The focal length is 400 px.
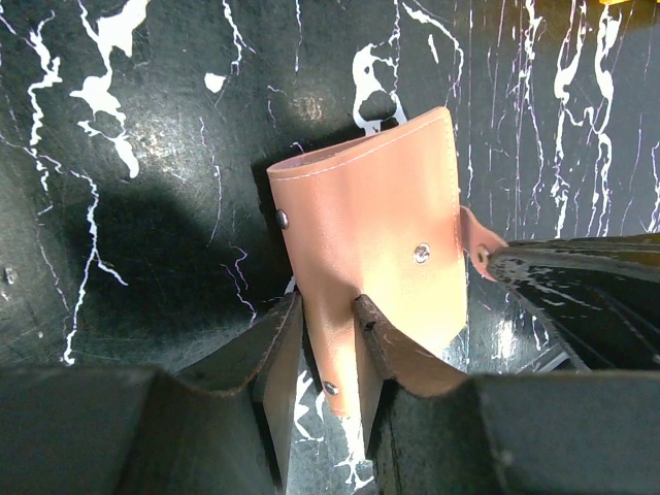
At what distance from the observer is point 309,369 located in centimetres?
16.5

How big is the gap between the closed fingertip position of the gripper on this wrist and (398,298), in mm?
30

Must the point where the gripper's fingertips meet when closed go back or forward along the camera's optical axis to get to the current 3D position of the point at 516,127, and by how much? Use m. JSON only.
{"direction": "forward", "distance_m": 0.051}

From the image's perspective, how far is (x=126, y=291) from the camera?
11.8 cm

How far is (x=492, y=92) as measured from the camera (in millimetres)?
184

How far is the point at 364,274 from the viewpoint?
144 millimetres

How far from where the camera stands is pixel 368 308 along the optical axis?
0.414 ft

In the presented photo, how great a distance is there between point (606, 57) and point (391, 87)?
6.43 inches

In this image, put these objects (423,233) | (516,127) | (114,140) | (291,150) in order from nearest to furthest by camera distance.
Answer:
(114,140) → (291,150) → (423,233) → (516,127)

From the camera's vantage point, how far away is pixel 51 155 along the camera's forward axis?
3.95 inches

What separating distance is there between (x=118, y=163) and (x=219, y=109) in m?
0.033

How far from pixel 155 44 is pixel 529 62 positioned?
171 millimetres

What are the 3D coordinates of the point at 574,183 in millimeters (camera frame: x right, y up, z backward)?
(150, 42, -245)

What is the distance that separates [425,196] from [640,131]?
227 mm

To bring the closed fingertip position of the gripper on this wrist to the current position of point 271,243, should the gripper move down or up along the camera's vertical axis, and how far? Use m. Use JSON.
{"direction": "up", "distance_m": 0.022}

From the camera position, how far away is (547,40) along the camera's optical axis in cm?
19.6

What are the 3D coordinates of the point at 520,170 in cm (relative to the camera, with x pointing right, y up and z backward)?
(9.9, 4.3, -21.1)

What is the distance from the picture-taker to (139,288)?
0.395ft

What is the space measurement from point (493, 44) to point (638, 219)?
0.749ft

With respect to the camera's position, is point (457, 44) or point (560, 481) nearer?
point (560, 481)

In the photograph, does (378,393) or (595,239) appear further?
(595,239)

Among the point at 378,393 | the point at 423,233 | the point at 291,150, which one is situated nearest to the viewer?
the point at 378,393

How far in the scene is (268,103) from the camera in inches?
5.03

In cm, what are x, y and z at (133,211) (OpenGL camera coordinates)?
(-5.6, 1.1, -11.4)

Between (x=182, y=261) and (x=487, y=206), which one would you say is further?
(x=487, y=206)

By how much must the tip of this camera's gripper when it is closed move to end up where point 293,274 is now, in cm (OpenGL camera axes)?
(-1.2, 1.1, 0.0)

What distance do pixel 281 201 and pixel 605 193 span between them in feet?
0.824
